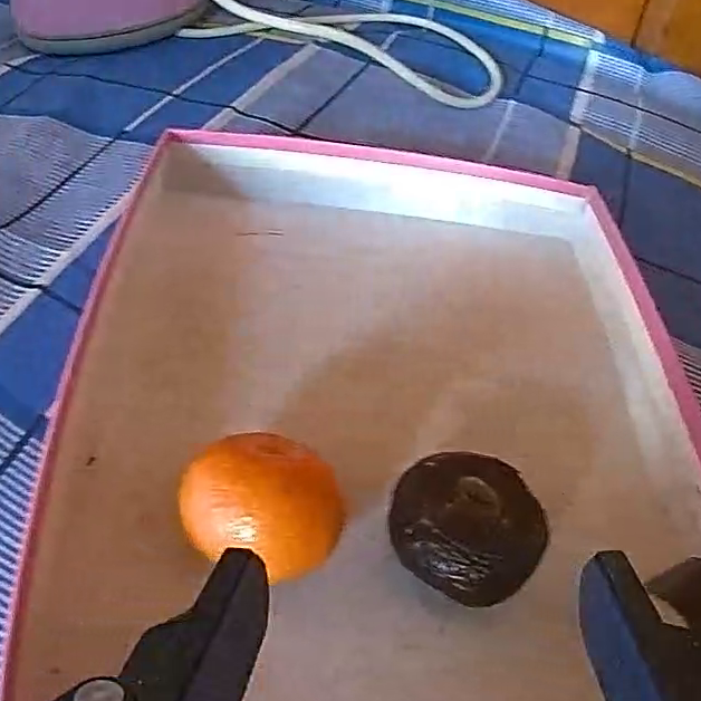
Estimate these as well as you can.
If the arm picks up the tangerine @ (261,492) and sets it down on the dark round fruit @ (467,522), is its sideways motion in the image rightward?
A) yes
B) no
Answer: A
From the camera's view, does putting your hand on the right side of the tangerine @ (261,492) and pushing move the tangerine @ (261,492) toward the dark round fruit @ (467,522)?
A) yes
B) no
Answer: B
